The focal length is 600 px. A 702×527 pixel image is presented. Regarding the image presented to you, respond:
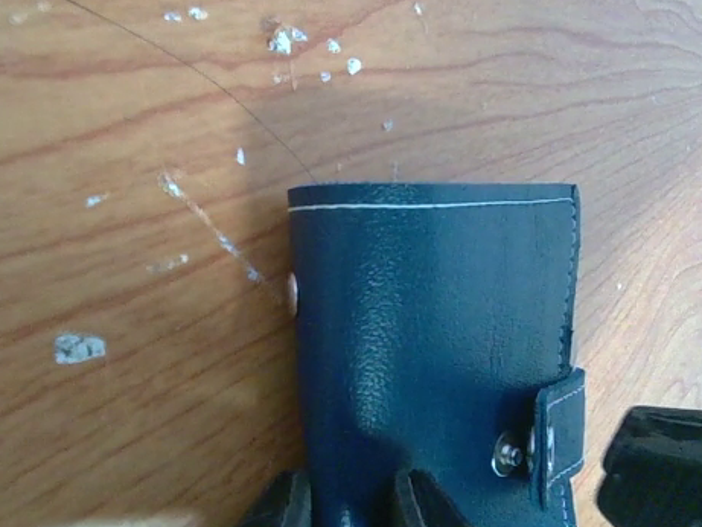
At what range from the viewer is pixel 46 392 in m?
0.07

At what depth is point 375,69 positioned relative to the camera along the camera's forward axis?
11.1cm

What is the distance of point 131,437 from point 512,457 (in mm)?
72

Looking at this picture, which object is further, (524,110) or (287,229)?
(524,110)

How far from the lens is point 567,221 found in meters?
0.12

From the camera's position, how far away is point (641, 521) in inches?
3.91

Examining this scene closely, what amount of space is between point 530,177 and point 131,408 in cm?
11.6

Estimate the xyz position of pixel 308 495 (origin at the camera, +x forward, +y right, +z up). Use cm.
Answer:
(8.6, -0.6, -3.4)

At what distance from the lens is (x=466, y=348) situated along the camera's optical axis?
3.94 inches

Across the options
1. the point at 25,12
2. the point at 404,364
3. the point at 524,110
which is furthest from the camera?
the point at 524,110

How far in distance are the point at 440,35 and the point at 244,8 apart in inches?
2.00

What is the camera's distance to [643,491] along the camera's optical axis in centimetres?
9.9

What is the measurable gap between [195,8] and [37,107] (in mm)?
27

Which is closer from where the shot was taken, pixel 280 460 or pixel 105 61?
pixel 105 61

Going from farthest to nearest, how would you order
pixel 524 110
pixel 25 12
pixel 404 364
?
pixel 524 110
pixel 404 364
pixel 25 12

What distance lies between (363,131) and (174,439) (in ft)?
0.20

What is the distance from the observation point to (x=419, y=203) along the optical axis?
8.9 cm

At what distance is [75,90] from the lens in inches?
2.82

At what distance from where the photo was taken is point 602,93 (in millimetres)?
188

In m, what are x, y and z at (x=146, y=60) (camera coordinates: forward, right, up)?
(0.078, -0.027, 0.027)

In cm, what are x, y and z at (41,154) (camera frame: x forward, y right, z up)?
(6.9, -3.6, 1.3)

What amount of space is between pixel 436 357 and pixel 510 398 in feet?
0.09
